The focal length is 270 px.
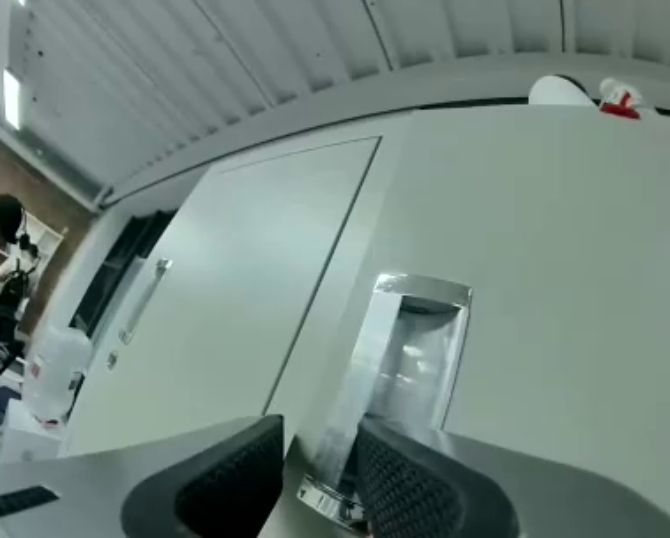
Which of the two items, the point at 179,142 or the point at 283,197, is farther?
the point at 179,142

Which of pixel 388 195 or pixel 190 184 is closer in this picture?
pixel 388 195

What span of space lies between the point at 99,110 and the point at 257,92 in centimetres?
175.6

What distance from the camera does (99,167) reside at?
2674 millimetres

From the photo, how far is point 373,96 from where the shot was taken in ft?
3.528

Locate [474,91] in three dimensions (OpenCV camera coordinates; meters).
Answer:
(0.521, -0.662, 0.847)

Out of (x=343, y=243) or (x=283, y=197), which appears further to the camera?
(x=283, y=197)

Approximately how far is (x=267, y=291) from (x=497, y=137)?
19.5 centimetres

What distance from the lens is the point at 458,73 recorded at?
34.95 inches

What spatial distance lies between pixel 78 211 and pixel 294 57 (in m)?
4.113

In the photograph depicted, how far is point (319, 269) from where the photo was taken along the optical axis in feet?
0.545

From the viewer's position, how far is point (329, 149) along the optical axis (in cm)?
24.4

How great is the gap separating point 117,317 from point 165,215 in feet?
9.193

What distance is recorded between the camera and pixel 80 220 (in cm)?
305.0

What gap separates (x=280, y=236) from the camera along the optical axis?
7.96 inches

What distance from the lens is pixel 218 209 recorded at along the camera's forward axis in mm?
279

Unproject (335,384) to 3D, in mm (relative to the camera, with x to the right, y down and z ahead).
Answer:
(0, 56, 121)

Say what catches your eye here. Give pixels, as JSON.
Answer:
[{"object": "recessed metal handle", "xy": [409, 349]}]
